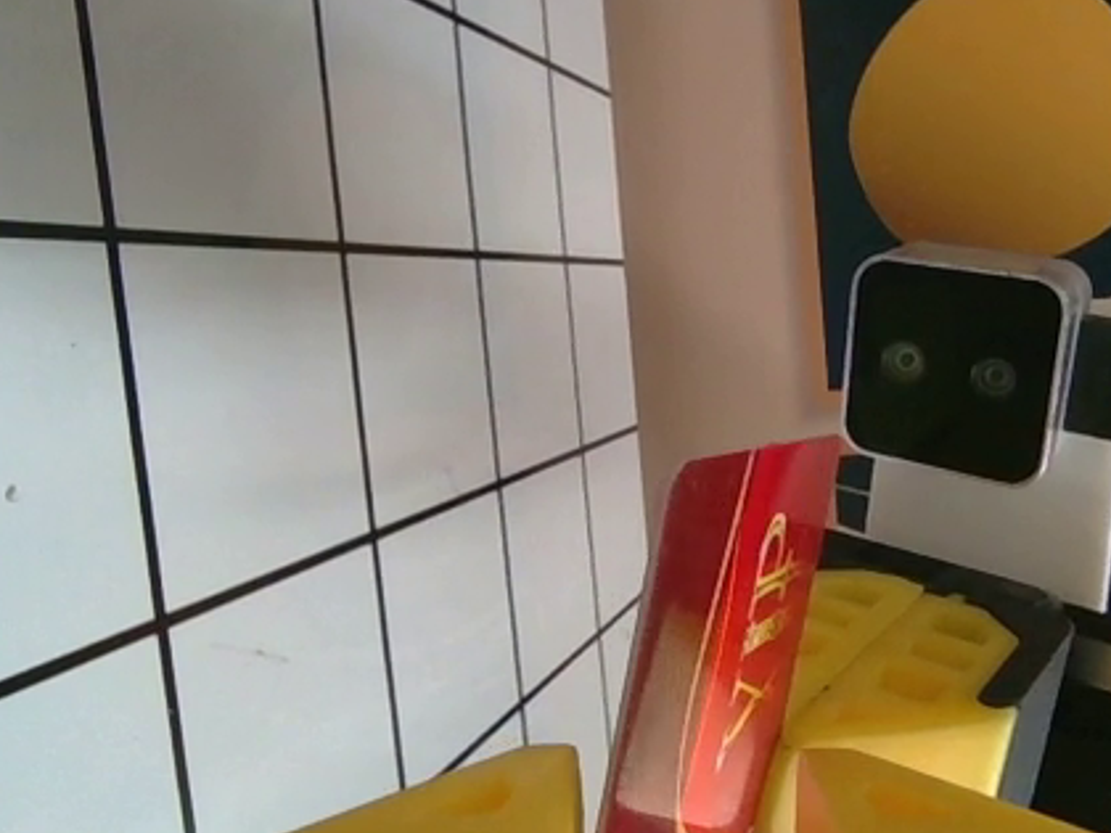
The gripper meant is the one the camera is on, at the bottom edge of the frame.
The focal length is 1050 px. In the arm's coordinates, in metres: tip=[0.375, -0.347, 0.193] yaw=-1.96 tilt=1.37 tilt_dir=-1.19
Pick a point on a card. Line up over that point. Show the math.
Card: pixel (720, 728)
Where the gripper would land: left of the image
Gap right in the image ≈ 0.015 m
Gap up in the image ≈ 0.005 m
Image right, in the arm's axes = (cos(yaw), sin(yaw)) = (cos(-1.96), sin(-1.96)) = (-0.379, -0.925)
Image up, in the arm's axes = (-sin(yaw), cos(yaw)) = (0.925, -0.379)
Move = gap right × image right + gap up × image up = 0.015 × (-0.379, -0.925) + 0.005 × (0.925, -0.379) = (-0.001, -0.016) m
New position = tip + move = (0.375, -0.347) + (-0.001, -0.016) = (0.374, -0.363) m
Distance to move = √((-0.001)² + (-0.016)²) = 0.016 m
Lined up before the move (within 0.02 m)? 0.016 < 0.02, so yes
